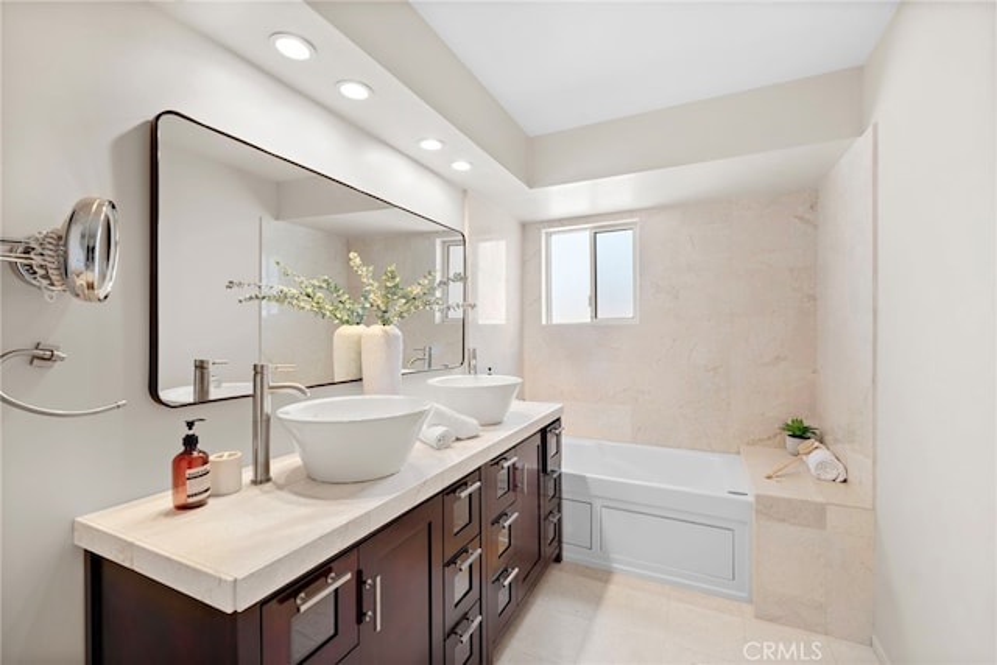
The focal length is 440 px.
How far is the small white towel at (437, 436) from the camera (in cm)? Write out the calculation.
Opposite edges: (418, 437), (455, 437)
Actual span: about 13.8 cm
Apparent span = 455 - 418 = 37 px
Distance from the camera = focal length * actual span / apparent span = 440 * 13.8 / 37 = 164.1 cm
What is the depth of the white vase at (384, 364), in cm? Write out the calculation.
Opposite edges: (381, 325), (381, 394)
Actual span: about 28.1 cm
Apparent span = 394 - 325 = 69 px
Distance from the camera = focal length * actual span / apparent span = 440 * 28.1 / 69 = 179.2 cm
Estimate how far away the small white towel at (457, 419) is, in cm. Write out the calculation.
Opposite edges: (430, 414), (479, 435)
Actual span: about 21.1 cm
Apparent span = sqrt((479 - 430)^2 + (435 - 414)^2) = 53 px
Distance from the camera = focal length * actual span / apparent span = 440 * 21.1 / 53 = 175.2 cm
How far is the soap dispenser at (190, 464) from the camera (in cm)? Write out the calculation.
Opposite edges: (189, 419), (192, 509)
Actual span: about 21.5 cm
Apparent span = sqrt((192 - 189)^2 + (509 - 419)^2) = 90 px
Distance from the camera = focal length * actual span / apparent span = 440 * 21.5 / 90 = 105.1 cm
